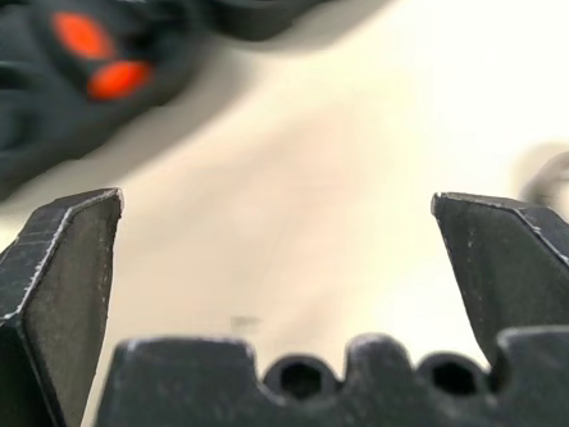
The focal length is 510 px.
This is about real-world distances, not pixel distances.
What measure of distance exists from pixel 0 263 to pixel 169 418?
1.32 inches

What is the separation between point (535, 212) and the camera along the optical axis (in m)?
0.080

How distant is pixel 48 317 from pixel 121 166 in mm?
160

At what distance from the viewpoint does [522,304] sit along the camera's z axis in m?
0.077

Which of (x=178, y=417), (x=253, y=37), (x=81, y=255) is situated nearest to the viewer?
(x=178, y=417)

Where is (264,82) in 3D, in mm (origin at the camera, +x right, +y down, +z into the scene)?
(-9, -62, 239)

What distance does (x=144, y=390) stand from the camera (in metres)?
0.050

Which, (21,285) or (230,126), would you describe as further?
(230,126)

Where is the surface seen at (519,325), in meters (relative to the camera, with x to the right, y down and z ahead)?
(0.035, 0.016, 0.078)

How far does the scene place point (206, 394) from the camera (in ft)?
0.163

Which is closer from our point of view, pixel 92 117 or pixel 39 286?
pixel 39 286

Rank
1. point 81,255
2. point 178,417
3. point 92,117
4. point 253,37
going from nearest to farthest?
point 178,417 → point 81,255 → point 92,117 → point 253,37

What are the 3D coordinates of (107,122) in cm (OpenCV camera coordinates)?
(-7.5, -3.8, 20.7)

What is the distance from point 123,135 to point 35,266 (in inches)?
6.58

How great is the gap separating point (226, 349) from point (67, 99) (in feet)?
0.611

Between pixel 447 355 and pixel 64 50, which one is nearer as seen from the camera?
pixel 447 355

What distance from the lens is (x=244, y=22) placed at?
0.238 meters

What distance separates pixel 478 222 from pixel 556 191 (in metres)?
0.155

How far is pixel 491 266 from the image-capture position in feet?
0.279

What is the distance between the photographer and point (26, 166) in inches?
7.49

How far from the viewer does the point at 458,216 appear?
96 mm

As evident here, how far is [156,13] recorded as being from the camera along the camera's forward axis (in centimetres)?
23.2

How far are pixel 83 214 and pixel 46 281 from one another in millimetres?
17
